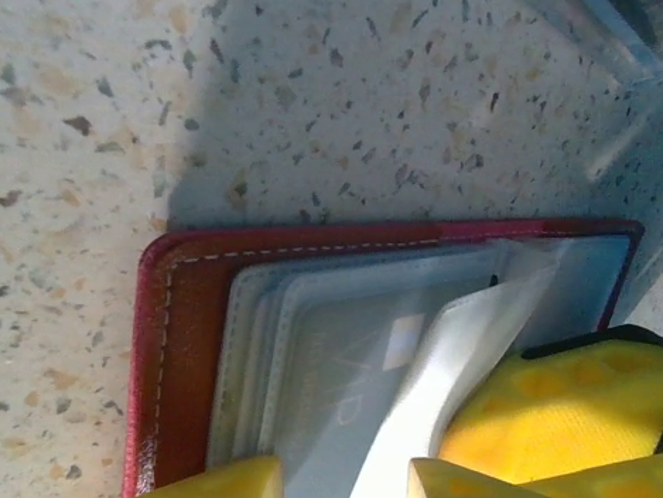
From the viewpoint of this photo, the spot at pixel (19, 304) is 6.5 centimeters away.
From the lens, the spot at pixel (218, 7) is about 6.8 centimeters away.
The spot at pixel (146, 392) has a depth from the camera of 7.7 centimeters.
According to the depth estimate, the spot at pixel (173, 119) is 6.9 centimeters from the camera.
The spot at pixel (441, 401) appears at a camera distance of 12.2 centimeters.
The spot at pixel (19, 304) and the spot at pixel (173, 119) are 2.9 centimeters apart.
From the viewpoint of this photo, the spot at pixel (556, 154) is 13.0 centimeters away.
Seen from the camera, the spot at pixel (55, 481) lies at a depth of 7.7 centimeters.
